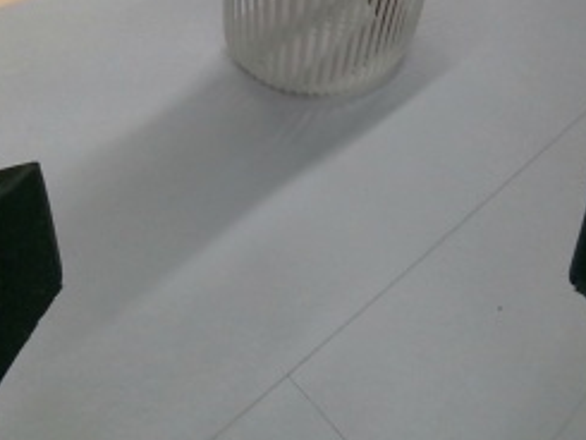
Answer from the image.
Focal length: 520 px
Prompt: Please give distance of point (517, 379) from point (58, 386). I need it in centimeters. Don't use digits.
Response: nineteen centimetres

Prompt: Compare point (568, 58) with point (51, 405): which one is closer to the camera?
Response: point (51, 405)

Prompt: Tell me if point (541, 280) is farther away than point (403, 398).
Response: yes

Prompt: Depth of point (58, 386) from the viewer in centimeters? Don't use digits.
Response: twenty centimetres

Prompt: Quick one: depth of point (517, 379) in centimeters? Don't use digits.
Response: twenty-three centimetres

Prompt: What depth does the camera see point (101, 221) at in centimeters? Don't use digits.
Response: twenty-five centimetres

